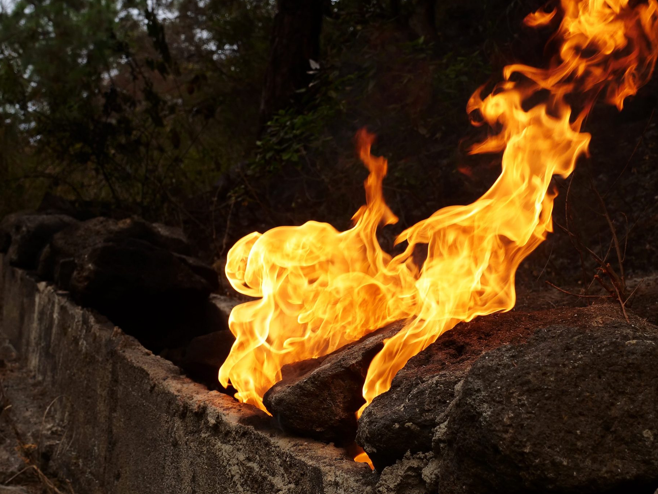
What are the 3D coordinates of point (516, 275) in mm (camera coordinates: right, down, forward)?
(1285, 195, 5628)

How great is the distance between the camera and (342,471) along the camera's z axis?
2.16 m

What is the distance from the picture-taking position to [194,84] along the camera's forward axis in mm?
8386

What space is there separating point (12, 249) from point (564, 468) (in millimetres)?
6619

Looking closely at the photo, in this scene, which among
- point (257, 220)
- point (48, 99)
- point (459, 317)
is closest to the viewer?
point (459, 317)

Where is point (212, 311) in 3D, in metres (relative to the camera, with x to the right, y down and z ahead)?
(-0.72, 0.40, 5.09)

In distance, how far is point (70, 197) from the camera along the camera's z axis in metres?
10.4

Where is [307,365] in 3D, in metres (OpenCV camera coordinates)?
(-0.07, 0.41, 2.89)

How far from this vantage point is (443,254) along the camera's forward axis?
10.3 feet

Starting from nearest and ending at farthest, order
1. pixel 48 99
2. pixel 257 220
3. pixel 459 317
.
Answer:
pixel 459 317, pixel 257 220, pixel 48 99

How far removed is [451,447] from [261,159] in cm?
535

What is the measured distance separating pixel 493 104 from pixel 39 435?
10.9 feet

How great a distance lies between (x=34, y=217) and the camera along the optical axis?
24.3ft

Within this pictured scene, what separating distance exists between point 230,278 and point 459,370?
5.66 feet

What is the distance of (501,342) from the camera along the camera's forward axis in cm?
237

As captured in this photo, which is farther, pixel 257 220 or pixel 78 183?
pixel 78 183

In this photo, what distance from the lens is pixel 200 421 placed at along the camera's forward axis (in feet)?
9.60

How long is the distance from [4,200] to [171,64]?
3.37m

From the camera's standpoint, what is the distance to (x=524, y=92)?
6060 mm

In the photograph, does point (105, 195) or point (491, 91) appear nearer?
point (491, 91)

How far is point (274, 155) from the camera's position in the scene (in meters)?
7.34

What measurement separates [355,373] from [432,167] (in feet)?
14.3

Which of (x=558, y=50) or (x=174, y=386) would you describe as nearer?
(x=174, y=386)
